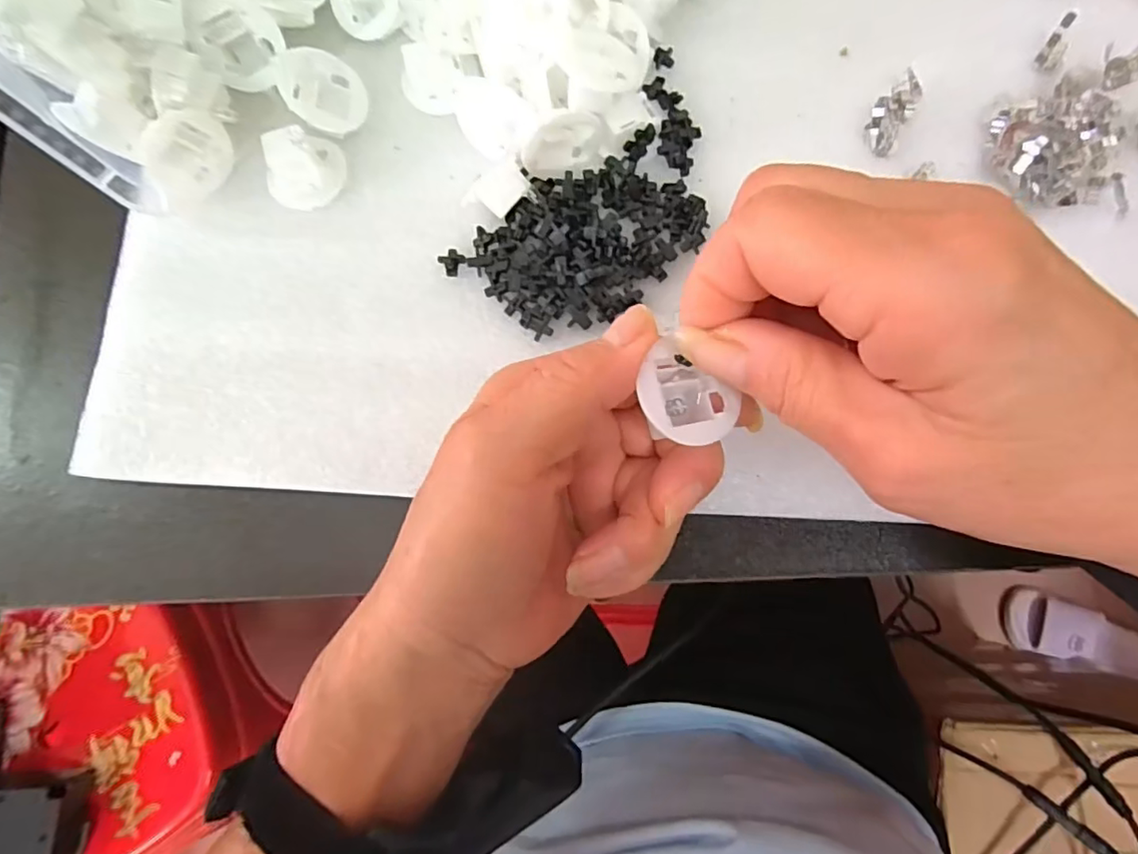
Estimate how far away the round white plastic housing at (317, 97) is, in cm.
24.1
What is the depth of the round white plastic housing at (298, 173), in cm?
24.1
